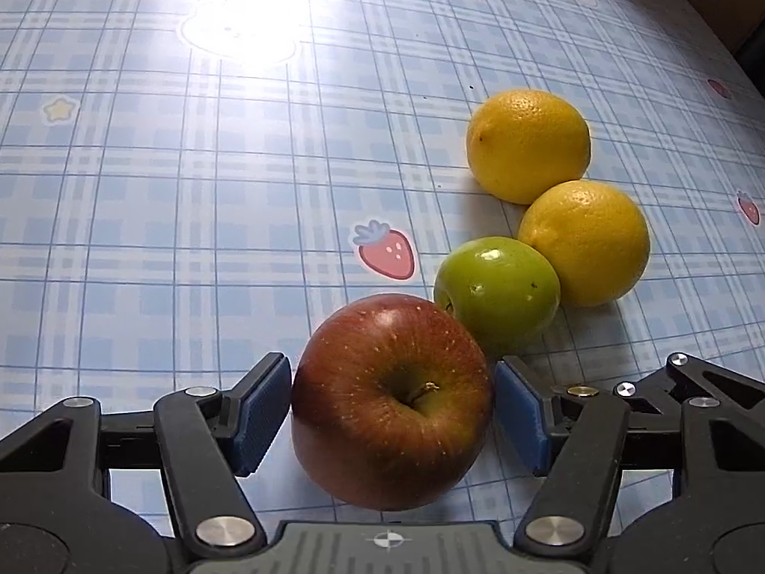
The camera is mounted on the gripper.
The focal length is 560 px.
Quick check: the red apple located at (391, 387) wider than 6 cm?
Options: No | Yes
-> No
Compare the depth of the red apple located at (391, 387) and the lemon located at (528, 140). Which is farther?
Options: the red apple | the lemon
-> the lemon
